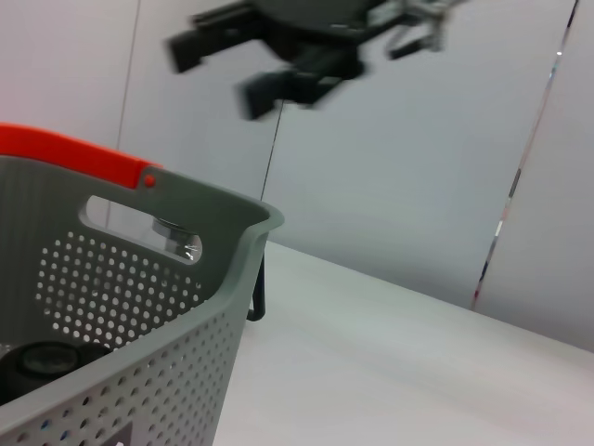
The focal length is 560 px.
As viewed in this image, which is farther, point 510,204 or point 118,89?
point 510,204

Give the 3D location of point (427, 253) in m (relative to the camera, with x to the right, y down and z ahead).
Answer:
(0.224, 0.044, 0.930)

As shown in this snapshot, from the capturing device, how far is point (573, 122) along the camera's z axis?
832 millimetres

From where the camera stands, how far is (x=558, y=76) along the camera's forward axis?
2.707 feet

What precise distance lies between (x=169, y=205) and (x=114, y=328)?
0.371 ft

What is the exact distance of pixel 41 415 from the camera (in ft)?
0.652

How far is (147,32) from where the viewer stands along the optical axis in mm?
592

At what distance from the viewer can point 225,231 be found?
402 millimetres

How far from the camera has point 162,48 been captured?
0.625m

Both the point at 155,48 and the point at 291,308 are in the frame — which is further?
the point at 291,308

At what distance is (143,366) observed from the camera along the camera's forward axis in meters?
0.252

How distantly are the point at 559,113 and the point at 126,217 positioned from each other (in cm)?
62.8

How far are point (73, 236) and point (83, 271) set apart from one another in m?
0.029

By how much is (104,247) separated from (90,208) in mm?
176

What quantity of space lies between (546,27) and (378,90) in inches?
9.85

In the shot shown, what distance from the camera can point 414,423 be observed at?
0.529 meters

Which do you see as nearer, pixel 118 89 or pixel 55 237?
pixel 55 237

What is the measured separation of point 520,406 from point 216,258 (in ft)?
1.306

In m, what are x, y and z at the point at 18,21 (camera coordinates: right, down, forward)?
(-0.216, -0.162, 0.452)

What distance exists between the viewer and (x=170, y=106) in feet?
2.195

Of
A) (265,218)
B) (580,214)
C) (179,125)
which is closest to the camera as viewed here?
(265,218)

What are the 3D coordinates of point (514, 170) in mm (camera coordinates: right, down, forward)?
(340, -86, 868)

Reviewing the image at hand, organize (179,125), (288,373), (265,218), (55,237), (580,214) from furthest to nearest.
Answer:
(580,214) > (179,125) > (288,373) > (55,237) > (265,218)
